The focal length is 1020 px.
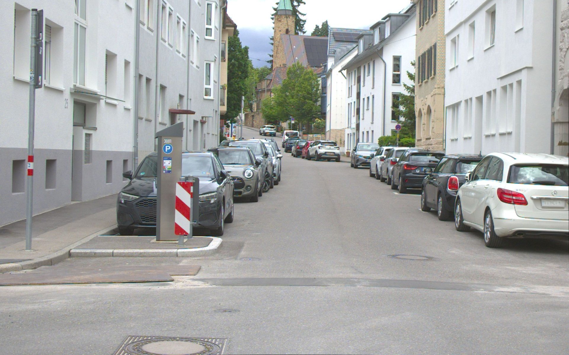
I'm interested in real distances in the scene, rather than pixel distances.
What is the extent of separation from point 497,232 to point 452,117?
35.5 meters

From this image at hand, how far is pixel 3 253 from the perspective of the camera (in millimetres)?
13504

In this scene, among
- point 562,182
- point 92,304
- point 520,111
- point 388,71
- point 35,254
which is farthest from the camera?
point 388,71

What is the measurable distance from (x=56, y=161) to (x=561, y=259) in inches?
395

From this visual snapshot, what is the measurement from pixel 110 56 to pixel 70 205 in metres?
4.91

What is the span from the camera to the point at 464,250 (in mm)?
16028

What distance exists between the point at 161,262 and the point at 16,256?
1899mm

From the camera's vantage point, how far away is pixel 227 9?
55.5 meters

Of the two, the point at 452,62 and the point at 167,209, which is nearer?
the point at 167,209

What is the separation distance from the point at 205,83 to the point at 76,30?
2502 centimetres

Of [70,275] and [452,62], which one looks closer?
[70,275]

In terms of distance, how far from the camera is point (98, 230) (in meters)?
16.8

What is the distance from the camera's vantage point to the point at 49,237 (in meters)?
15.4

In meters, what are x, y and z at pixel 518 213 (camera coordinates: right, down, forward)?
(3.69, 0.62, 15.89)

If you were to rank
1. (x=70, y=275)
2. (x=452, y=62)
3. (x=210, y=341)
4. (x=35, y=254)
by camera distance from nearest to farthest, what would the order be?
(x=210, y=341), (x=70, y=275), (x=35, y=254), (x=452, y=62)

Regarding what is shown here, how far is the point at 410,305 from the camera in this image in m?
9.91

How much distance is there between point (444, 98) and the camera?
51.7 metres

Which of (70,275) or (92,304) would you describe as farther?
(70,275)

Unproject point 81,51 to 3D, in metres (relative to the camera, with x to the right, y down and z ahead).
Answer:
(-4.24, -2.56, 21.39)

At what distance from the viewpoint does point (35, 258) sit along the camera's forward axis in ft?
42.7

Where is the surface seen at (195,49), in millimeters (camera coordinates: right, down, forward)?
(-3574, -5083, 41635)

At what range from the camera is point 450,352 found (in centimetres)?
769

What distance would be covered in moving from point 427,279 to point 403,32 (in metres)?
65.6
